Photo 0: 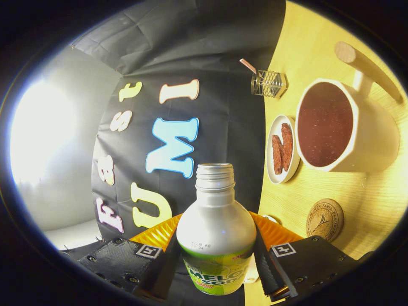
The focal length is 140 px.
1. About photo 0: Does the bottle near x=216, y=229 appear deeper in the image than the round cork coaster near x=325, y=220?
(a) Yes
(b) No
b
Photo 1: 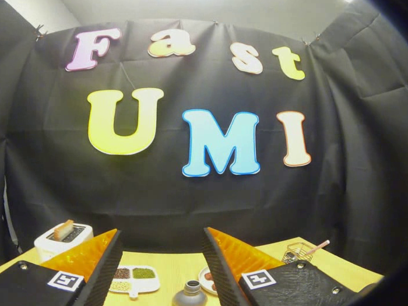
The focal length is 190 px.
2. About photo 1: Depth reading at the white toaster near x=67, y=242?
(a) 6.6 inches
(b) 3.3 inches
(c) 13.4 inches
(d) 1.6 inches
c
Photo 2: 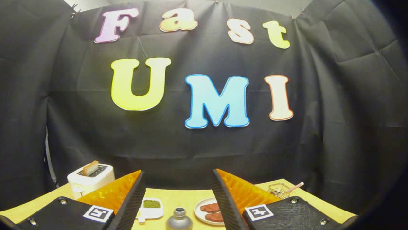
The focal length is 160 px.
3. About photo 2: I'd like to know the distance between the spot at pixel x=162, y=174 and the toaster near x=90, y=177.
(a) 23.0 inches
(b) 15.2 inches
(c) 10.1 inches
b
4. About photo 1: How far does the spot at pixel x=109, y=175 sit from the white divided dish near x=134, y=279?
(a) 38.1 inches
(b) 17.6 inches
b
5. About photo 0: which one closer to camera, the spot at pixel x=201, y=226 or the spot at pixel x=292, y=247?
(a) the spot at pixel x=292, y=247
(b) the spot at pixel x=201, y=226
a
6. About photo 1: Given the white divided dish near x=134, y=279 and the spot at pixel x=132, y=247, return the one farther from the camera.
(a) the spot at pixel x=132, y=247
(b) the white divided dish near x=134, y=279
a
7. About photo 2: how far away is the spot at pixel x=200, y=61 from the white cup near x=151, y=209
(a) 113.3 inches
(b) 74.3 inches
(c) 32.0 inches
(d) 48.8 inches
c
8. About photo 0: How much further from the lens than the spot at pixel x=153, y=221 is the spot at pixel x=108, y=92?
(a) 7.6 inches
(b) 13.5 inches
b
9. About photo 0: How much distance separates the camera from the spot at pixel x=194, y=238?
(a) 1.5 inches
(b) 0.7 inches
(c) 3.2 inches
c
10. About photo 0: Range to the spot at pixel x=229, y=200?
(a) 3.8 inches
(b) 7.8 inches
a
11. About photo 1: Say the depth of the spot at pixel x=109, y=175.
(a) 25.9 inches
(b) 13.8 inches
a
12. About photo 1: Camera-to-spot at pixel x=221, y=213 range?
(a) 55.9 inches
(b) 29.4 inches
b
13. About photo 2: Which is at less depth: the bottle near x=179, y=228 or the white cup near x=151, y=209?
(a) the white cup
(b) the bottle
b
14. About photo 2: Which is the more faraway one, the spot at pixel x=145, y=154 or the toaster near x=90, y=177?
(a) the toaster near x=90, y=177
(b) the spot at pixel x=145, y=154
b
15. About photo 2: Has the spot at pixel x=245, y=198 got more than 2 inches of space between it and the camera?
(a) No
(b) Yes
b
